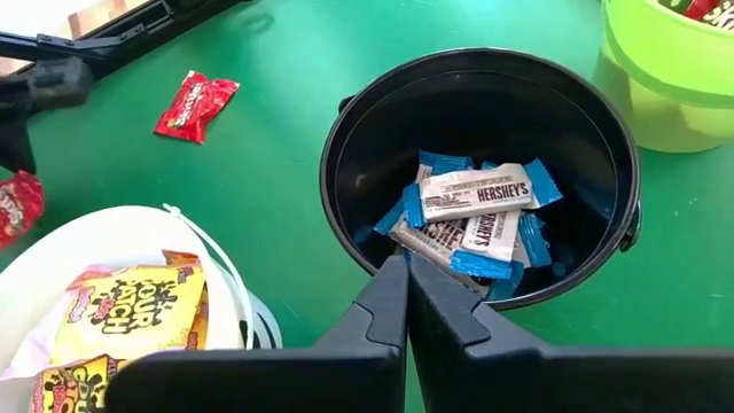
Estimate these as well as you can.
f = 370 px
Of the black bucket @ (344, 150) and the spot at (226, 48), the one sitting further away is the spot at (226, 48).
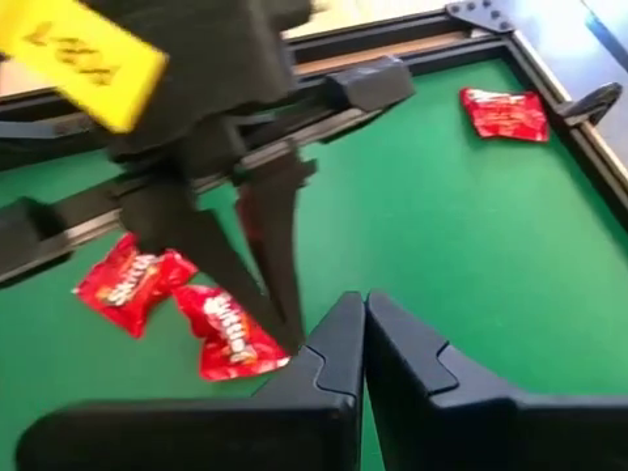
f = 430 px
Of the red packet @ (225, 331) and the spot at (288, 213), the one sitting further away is the red packet @ (225, 331).
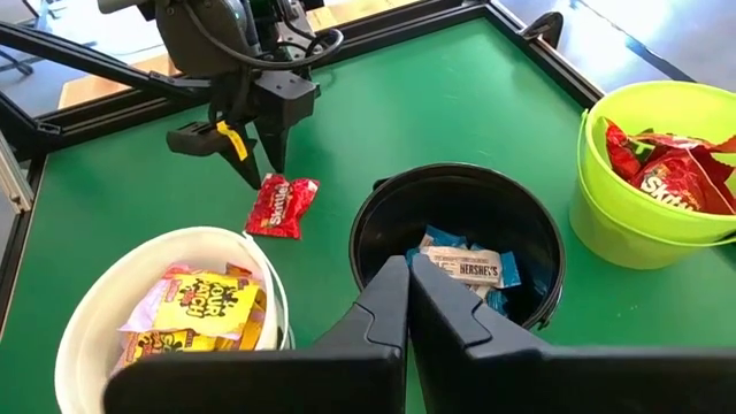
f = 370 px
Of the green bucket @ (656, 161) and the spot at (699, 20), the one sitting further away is the spot at (699, 20).
